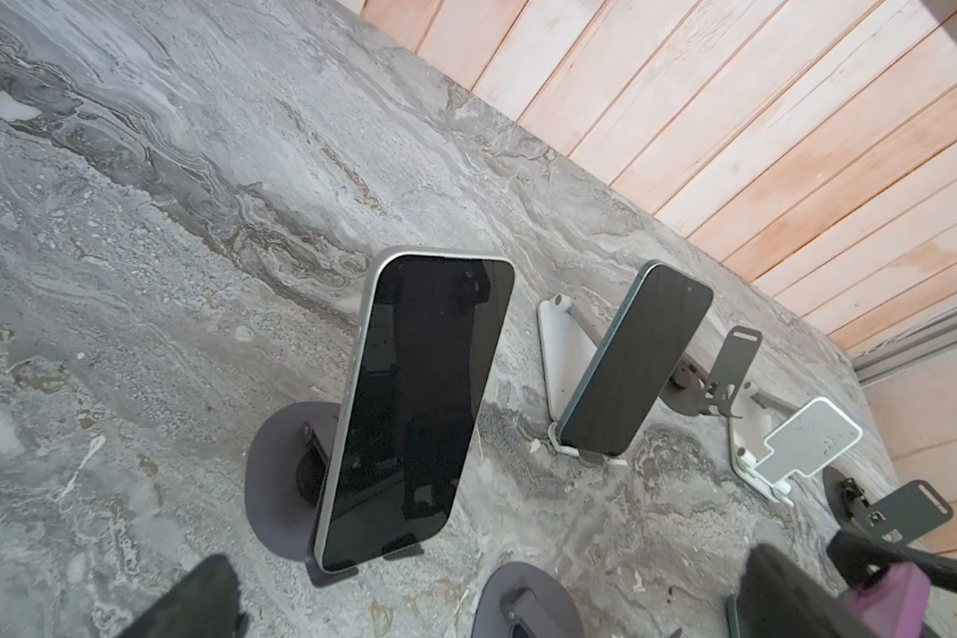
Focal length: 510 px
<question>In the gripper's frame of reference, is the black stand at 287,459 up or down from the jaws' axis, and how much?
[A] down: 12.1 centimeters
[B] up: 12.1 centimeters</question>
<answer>A</answer>
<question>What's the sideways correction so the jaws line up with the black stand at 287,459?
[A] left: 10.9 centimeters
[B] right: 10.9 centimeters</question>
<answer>A</answer>
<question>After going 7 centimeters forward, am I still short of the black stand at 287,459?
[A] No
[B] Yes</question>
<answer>B</answer>
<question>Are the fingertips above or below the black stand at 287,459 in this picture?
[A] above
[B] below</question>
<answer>B</answer>
